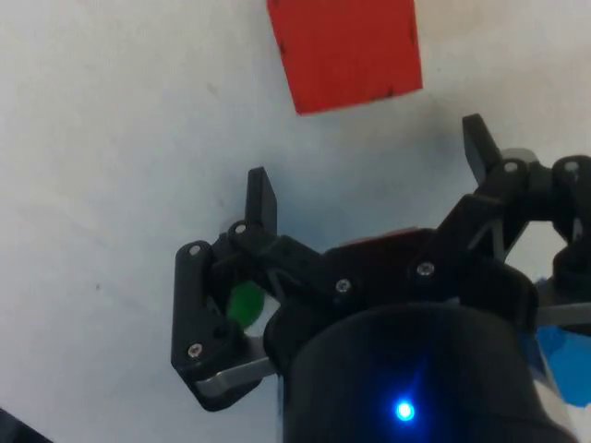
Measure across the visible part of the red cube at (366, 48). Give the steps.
True span ≈ 4.9 cm
Opposite edges: (281, 58), (418, 42)
Span in the image = √((418 - 281)² + (58 - 42)²) = 138 px
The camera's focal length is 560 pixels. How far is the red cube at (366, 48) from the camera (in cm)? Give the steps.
Depth = focal length · true span / span in the image = 560 · 4.9 / 138 = 19.9 cm
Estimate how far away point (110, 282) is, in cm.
36.0
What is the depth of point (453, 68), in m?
0.254
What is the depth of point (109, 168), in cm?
30.2
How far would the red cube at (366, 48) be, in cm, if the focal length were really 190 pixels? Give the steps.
Depth = focal length · true span / span in the image = 190 · 4.9 / 138 = 6.7 cm
